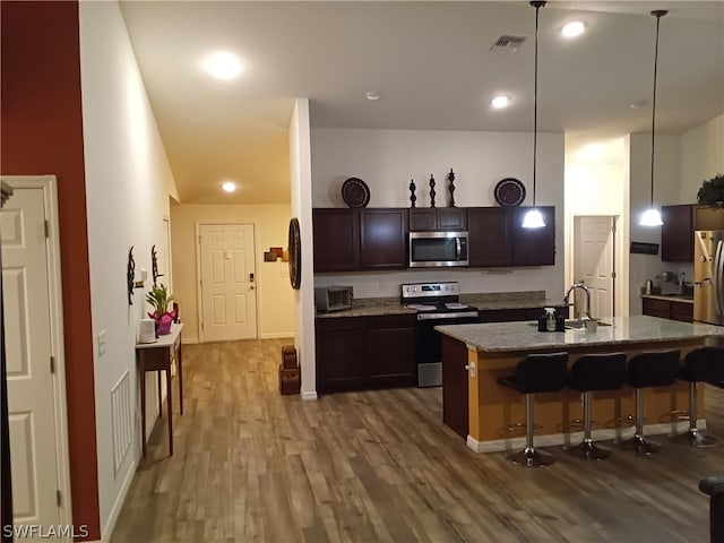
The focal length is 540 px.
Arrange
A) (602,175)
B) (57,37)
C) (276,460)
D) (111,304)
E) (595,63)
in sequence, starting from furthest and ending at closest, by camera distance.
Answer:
1. (602,175)
2. (595,63)
3. (276,460)
4. (111,304)
5. (57,37)

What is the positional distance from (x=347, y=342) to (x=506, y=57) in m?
3.14

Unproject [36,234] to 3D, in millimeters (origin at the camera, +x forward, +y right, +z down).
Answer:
(2645, -1592, -180)

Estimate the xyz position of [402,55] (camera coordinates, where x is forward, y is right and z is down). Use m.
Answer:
(4.48, 0.33, -1.79)

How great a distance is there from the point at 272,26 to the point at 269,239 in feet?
17.4

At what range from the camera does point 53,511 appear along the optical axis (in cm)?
274

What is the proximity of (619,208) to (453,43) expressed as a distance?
500 centimetres

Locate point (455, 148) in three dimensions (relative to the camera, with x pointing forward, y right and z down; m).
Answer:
(6.50, 1.12, -1.48)

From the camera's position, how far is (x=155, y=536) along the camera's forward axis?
9.67ft

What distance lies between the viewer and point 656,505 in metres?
3.18

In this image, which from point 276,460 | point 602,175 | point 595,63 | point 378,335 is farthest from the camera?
point 602,175

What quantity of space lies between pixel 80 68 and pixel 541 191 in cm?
542

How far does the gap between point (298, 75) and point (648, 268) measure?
5.29 m

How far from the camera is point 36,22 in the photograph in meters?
2.61

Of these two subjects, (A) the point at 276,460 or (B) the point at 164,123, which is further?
(B) the point at 164,123

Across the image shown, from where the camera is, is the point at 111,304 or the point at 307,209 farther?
the point at 307,209

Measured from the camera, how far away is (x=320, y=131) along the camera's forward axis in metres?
6.16

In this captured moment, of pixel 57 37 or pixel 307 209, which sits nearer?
pixel 57 37

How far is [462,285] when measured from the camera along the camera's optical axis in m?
6.61

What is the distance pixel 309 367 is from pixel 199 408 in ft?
3.73

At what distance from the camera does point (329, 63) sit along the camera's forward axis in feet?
15.0

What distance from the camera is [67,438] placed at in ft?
8.97

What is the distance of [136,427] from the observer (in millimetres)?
3906
